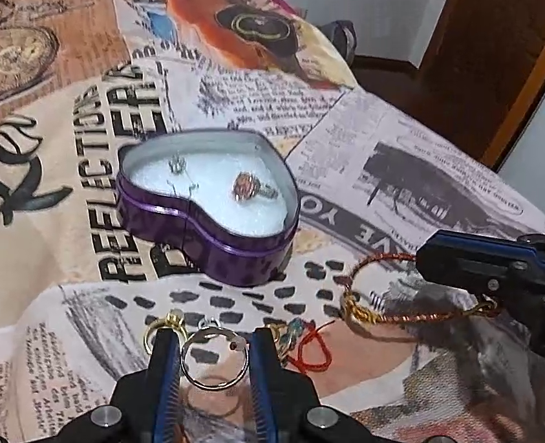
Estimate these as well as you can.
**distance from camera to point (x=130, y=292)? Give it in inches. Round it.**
7 inches

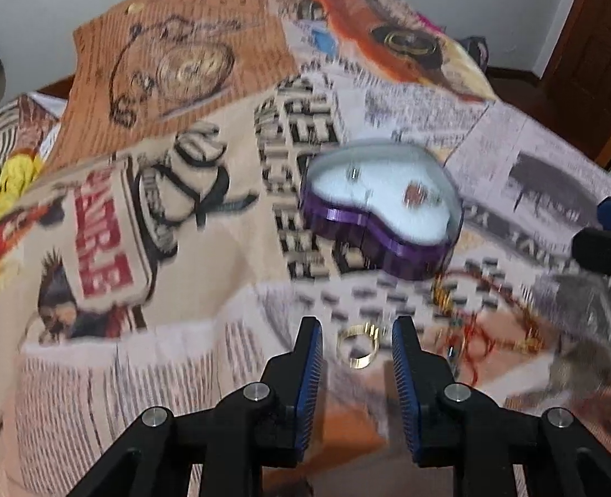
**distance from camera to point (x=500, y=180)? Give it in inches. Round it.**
10 inches

